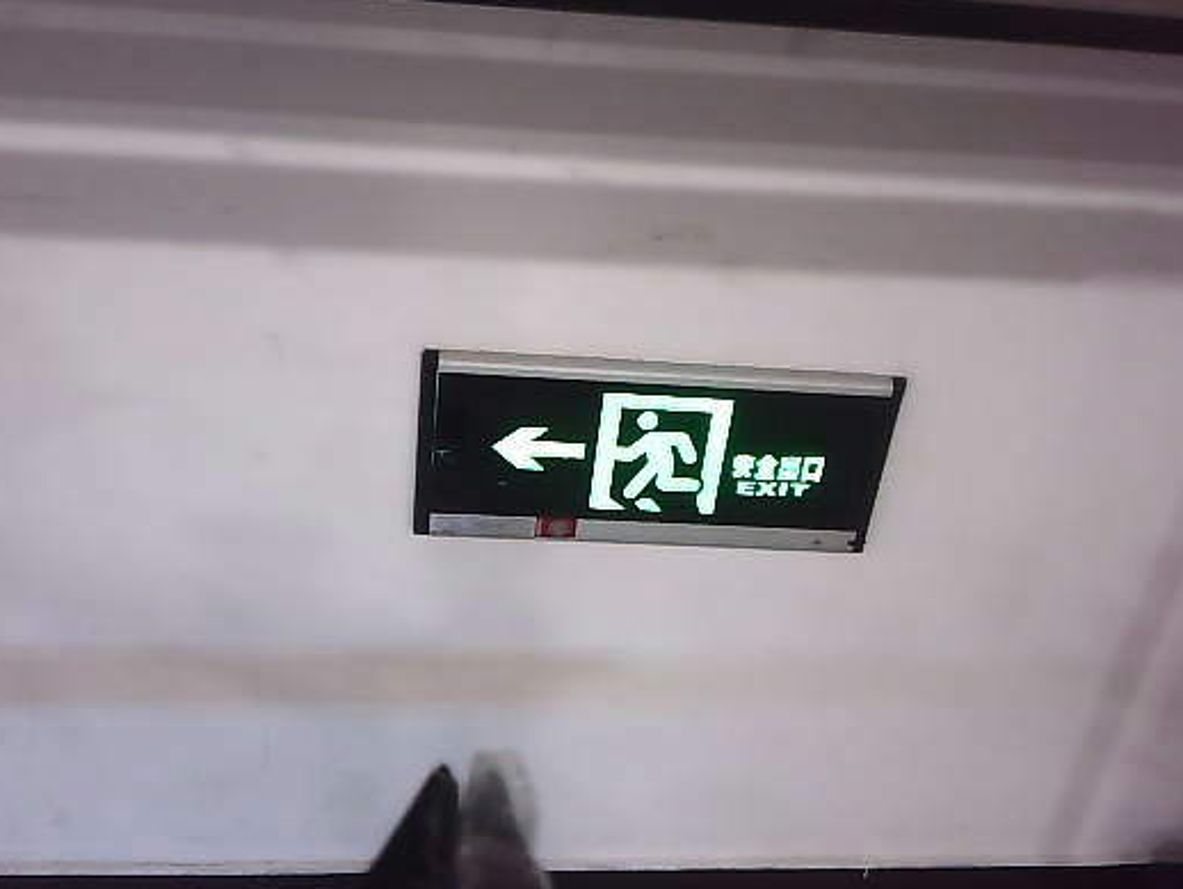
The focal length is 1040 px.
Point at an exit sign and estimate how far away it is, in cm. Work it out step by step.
Location: (537, 444)
Edges: (418, 441), (883, 467)
Apparent size = sqrt((883 - 418)**2 + (467 - 441)**2) = 466 px
Real size ~ 37.0 cm
Distance from the camera = focal length * real size / apparent size = 1040 * 37.0 / 466 = 82.6 cm
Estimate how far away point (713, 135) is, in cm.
71.5
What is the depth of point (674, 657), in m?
0.913
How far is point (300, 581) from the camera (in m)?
0.849
